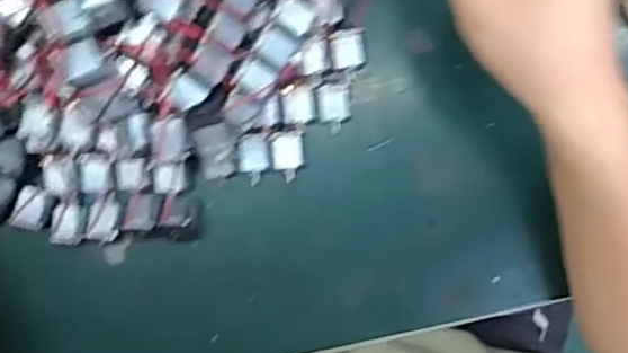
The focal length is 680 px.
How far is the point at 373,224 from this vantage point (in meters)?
0.414

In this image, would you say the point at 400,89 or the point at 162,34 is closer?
the point at 162,34

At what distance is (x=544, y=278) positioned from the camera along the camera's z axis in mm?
418

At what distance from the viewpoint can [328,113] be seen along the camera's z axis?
1.291 ft

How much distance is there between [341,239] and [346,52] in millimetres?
110

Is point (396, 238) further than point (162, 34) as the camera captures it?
Yes

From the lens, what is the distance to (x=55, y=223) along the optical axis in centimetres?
39.5

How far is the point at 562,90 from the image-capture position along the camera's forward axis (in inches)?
11.27

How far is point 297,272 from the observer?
41.5 cm

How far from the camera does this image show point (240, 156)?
0.390m

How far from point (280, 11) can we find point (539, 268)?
22.1 centimetres

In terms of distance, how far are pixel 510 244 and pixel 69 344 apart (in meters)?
0.276

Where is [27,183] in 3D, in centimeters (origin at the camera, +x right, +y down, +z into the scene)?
(-15.7, 0.6, 39.7)

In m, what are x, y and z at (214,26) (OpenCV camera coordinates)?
(-0.049, -0.075, 0.364)

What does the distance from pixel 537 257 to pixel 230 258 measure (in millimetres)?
192

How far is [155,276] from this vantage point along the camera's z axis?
411 millimetres

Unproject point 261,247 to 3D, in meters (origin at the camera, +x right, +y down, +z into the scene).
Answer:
(-0.030, 0.044, 0.412)

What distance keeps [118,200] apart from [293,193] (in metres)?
0.098

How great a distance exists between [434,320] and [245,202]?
5.65 inches

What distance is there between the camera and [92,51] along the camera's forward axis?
1.132ft
